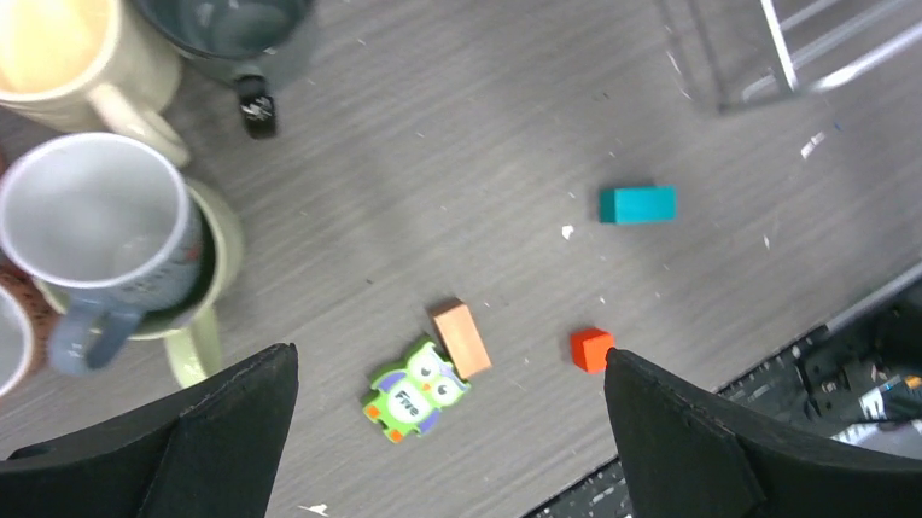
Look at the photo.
1. If every pixel's y were replaced by height minus y, which side would the grey lettered cup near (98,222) land on, right or left?
left
2. Which would a lidar pulse from the camera bounce back from sooner: the teal block near (634,204) or the grey lettered cup?
the grey lettered cup
3. Spin the picture a full turn in its own plane. Which side of the grey lettered cup is the teal block near (634,204) on then, right or left?
right
4. After a horizontal flip of the image, would the teal block near (634,204) sit on the left side of the pale green mug?
yes
5. Suppose a radar at the camera lens pinged once. Would the echo off the teal block near (634,204) arrive after the echo off the grey lettered cup?
yes
6. With pixel rows counted downward from the top edge, which has the larger row number, the grey lettered cup or the pale green mug?
the pale green mug
